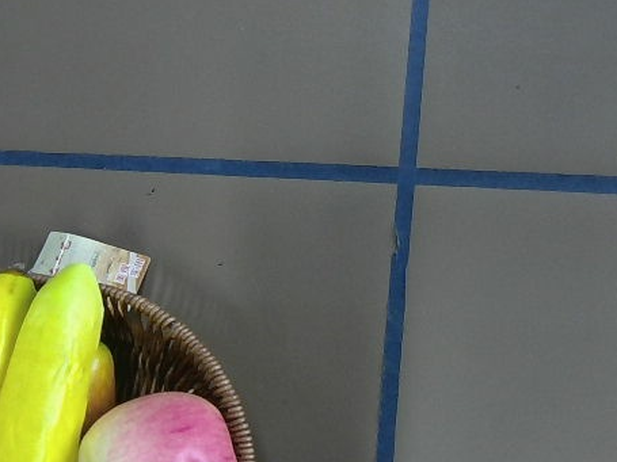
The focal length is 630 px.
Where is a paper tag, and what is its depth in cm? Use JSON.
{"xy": [120, 267], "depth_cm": 38.9}
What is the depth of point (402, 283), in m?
0.366
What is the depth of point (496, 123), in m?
0.362
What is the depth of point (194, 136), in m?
0.392
